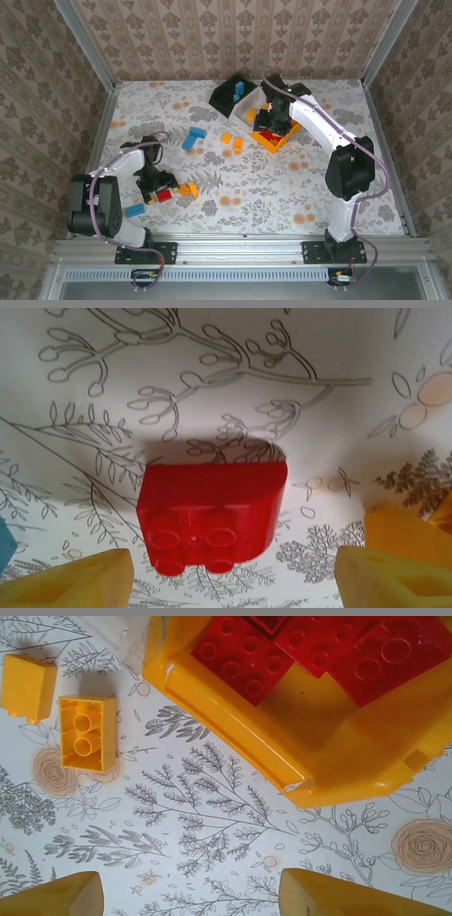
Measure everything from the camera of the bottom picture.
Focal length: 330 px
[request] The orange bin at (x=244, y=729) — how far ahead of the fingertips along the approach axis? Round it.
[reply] Looks like 9 centimeters.
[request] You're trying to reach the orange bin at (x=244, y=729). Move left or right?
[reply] It's right for the orange bin at (x=244, y=729).
